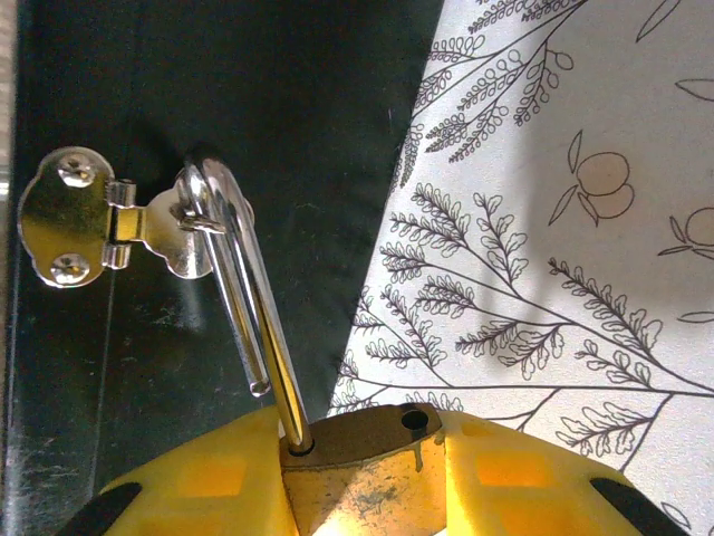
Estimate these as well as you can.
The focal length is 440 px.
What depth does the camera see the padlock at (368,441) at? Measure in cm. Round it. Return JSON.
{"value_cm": 8}
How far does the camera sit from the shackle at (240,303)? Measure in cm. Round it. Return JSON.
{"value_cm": 8}
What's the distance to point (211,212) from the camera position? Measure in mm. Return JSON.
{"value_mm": 76}
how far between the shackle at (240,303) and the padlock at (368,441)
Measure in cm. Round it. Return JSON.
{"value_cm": 3}
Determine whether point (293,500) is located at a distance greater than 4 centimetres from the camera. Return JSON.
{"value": true}
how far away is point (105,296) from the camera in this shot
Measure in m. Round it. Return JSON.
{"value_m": 0.08}
